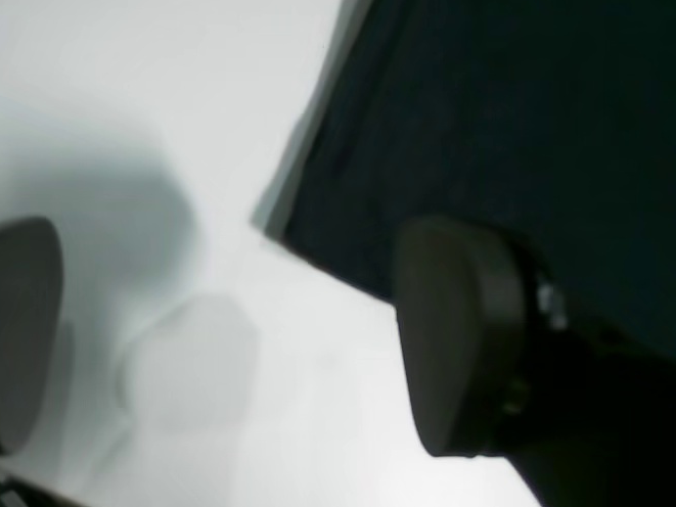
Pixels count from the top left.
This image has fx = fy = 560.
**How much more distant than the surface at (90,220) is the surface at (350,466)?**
2.5 centimeters

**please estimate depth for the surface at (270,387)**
17.6 centimeters

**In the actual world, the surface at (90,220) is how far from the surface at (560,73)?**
18.7 centimeters

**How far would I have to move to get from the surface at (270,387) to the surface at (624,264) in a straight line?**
14.7 centimeters

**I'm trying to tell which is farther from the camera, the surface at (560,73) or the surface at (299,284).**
the surface at (560,73)

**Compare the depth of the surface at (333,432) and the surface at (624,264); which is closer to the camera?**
the surface at (333,432)

